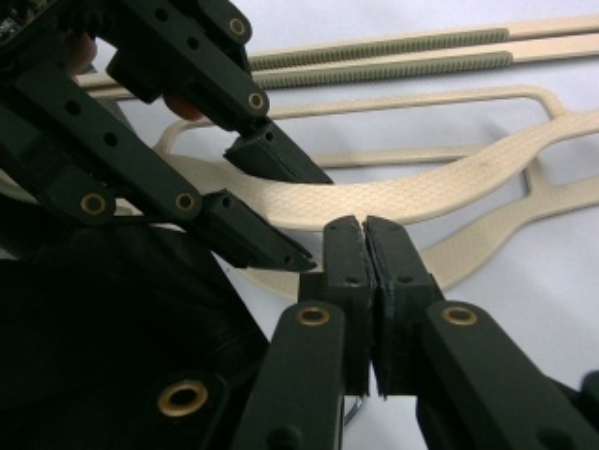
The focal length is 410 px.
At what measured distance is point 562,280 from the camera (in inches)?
5.69

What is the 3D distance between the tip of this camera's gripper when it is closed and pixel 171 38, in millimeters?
77

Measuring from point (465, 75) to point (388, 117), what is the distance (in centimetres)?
4.3

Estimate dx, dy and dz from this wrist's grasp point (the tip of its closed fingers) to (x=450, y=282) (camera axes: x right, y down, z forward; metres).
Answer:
(0.041, 0.015, 0.039)

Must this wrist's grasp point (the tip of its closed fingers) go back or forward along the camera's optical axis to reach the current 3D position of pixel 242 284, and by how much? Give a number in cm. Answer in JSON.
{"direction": "forward", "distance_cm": 5.5}

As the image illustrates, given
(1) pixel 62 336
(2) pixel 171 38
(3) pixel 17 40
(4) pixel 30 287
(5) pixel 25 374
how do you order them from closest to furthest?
1. (3) pixel 17 40
2. (2) pixel 171 38
3. (5) pixel 25 374
4. (1) pixel 62 336
5. (4) pixel 30 287

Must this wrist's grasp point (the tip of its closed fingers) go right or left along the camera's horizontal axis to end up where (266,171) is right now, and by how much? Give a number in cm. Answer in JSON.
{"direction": "left", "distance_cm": 2.6}

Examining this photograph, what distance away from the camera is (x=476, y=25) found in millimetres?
199

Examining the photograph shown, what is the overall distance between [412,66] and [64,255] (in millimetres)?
269

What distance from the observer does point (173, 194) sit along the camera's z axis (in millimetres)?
109

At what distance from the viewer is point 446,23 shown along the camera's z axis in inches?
8.09

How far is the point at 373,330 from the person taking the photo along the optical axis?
0.077m

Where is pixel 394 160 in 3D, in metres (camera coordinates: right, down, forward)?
(0.042, -0.028, 0.176)

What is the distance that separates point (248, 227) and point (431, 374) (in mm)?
56

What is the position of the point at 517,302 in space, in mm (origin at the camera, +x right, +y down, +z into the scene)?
(80, 29, 144)

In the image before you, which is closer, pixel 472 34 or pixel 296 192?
pixel 296 192

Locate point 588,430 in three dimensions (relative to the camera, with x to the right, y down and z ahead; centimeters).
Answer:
(3.2, 2.3, 4.3)

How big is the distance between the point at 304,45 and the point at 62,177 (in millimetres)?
157

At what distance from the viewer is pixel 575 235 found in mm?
150

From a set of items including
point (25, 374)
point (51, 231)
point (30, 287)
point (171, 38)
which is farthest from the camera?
point (51, 231)

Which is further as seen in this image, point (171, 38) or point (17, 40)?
point (171, 38)

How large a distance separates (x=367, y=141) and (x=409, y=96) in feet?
0.101

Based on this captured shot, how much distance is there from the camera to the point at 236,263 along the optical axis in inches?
4.75

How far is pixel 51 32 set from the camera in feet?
0.316

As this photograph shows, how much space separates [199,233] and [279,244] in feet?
0.069

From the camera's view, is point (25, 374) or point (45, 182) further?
point (25, 374)

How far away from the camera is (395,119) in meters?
0.187
